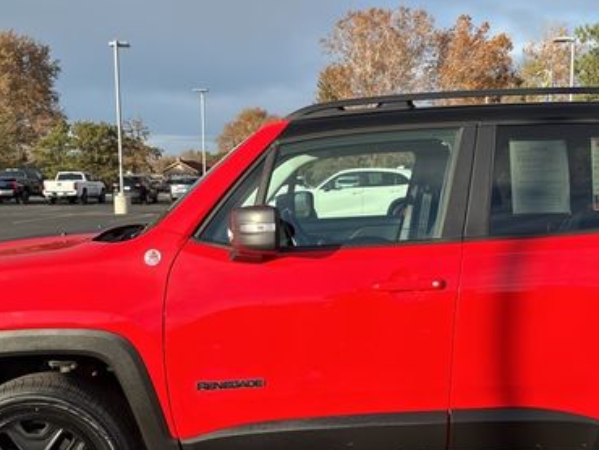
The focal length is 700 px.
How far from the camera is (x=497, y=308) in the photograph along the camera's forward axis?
275 cm

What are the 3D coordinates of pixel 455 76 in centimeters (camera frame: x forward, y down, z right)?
(3584, -777, 819)

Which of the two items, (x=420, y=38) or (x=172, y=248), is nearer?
(x=172, y=248)

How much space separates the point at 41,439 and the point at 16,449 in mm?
120

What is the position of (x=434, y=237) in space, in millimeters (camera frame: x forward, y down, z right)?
(2873, 50, 568)

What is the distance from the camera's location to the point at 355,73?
37.3 metres

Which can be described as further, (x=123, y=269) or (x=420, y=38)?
(x=420, y=38)

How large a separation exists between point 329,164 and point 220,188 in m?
0.55

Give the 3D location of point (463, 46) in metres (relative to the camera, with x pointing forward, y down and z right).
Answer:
(36.22, -9.49, 8.71)

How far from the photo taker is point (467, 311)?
2752 mm

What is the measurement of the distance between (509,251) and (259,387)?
1155 mm

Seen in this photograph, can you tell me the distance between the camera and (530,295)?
2.74 m

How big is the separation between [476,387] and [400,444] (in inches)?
15.5

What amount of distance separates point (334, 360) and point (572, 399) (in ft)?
3.32

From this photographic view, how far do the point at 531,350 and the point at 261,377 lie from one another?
1.11 m

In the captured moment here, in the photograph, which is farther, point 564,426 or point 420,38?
point 420,38

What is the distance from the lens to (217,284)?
282 centimetres

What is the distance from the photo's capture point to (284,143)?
3.06 metres

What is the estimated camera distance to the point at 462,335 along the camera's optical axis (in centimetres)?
277

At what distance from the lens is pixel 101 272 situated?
2904 millimetres

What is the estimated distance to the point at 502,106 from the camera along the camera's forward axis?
9.78 feet
